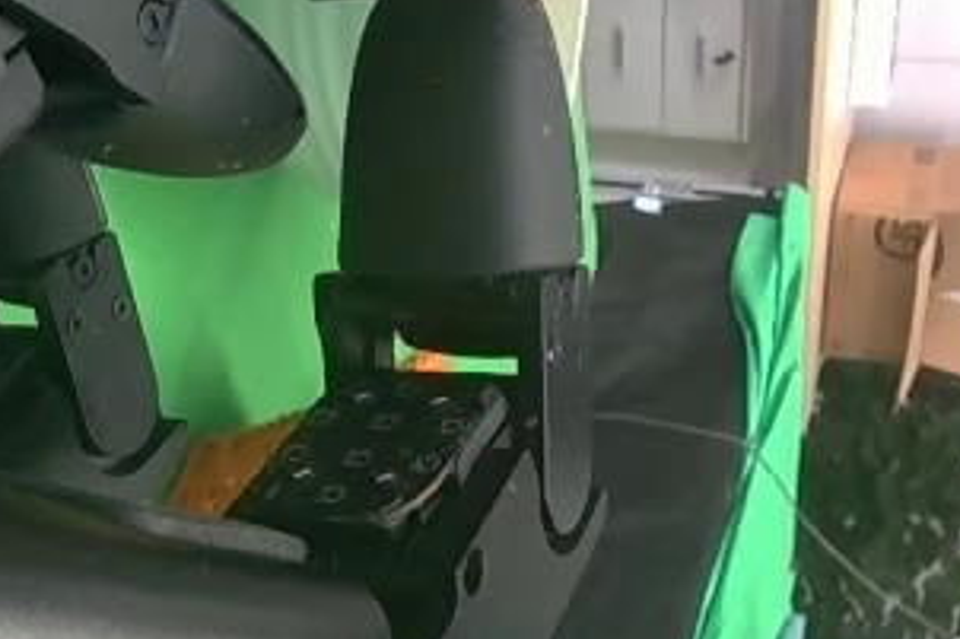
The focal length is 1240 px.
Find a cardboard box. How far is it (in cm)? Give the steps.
Location: (923, 211)
Edge pixels: (905, 399), (933, 146)
Size in pixels = √((933 - 905)² + (399 - 146)²) = 255 px
Actual size ≈ 47.6 cm
Depth = focal length × actual size / size in pixels = 1240 × 47.6 / 255 = 231.5 cm
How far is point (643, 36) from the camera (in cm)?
215.1
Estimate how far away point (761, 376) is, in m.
1.226
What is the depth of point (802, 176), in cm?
219.2
